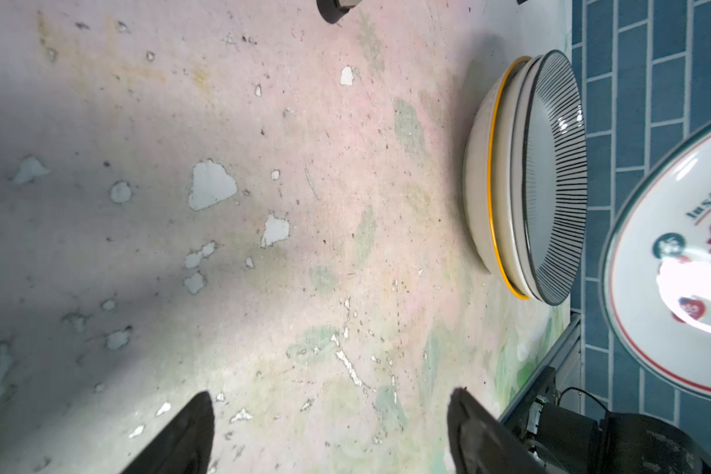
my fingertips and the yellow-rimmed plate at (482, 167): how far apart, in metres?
0.191 metres away.
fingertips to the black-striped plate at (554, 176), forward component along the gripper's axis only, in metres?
Roughly 0.254 metres ahead of the tips.
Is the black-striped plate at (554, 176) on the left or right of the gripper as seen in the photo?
Right, I think.
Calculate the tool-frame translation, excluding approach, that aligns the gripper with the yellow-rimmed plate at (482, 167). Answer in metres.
Move 0.111 metres to the right and 0.021 metres up.
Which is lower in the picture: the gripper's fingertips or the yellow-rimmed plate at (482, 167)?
In the picture, the gripper's fingertips appear lower than the yellow-rimmed plate at (482, 167).
